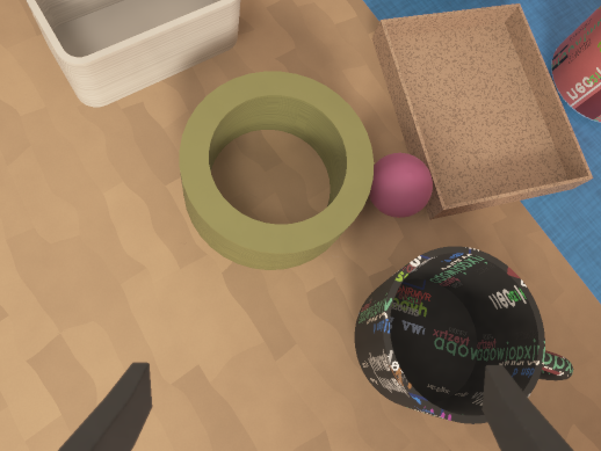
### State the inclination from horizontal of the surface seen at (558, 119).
roughly 89 degrees

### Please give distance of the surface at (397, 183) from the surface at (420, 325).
roughly 8 centimeters

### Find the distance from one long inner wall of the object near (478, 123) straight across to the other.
roughly 10 centimeters

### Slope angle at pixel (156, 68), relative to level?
roughly 90 degrees

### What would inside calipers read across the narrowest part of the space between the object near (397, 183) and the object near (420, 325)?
roughly 3 centimeters

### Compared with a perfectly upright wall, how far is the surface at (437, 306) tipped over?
roughly 90 degrees

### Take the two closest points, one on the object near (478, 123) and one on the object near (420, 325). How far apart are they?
roughly 4 centimeters

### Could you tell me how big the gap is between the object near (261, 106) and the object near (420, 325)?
roughly 3 centimeters

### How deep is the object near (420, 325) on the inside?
roughly 6 centimeters

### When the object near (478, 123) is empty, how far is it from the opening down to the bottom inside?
roughly 2 centimeters

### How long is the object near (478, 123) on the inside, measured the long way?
roughly 13 centimeters

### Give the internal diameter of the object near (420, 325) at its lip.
roughly 8 centimeters

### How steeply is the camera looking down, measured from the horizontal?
roughly 73 degrees

